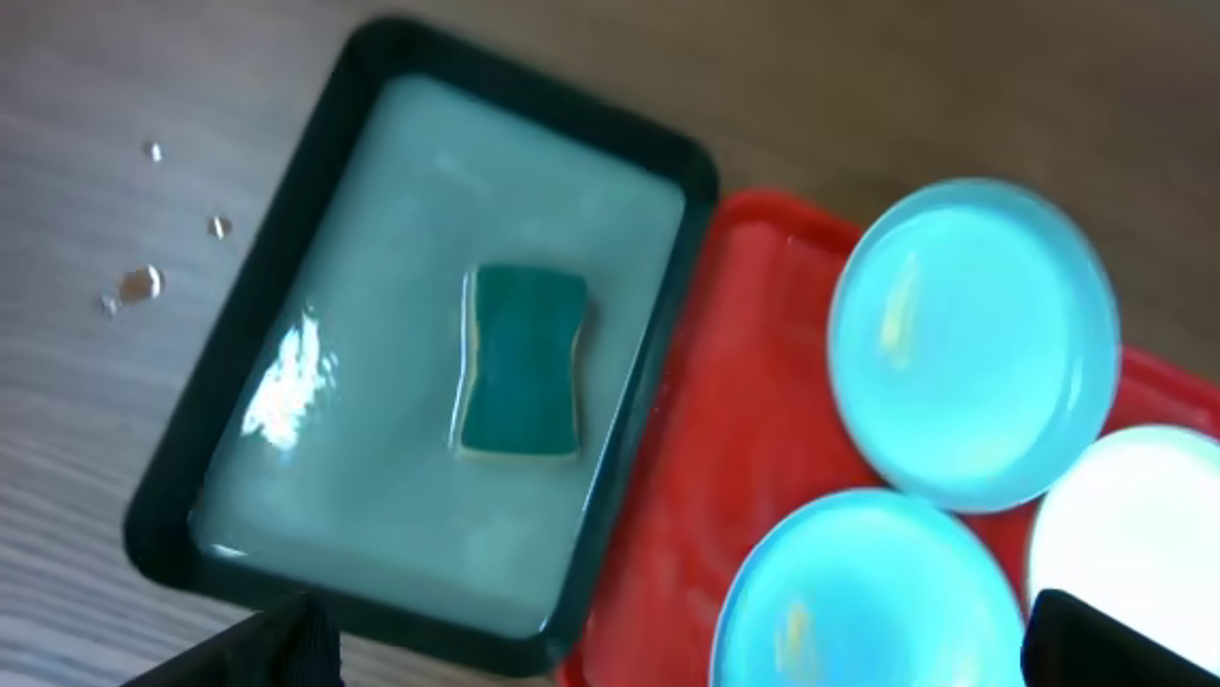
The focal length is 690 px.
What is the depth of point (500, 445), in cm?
31.6
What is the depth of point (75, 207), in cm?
31.3
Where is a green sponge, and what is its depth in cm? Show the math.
Location: (526, 298)
Opposite edges: (518, 456), (527, 267)
Size in pixels = sqrt((527 - 518)^2 + (456 - 267)^2) = 189 px
Actual size: about 9.0 cm
Depth = focal length * actual size / size in pixels = 690 * 9.0 / 189 = 32.9 cm
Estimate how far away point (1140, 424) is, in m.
0.44
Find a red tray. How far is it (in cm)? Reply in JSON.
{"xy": [749, 449], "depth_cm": 37.7}
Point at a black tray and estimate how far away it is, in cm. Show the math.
Location: (394, 49)
Opposite edges: (237, 281), (633, 447)
Size in pixels = sqrt((633 - 237)^2 + (447 - 281)^2) = 429 px
Actual size: about 18.9 cm
Depth = focal length * actual size / size in pixels = 690 * 18.9 / 429 = 30.4 cm
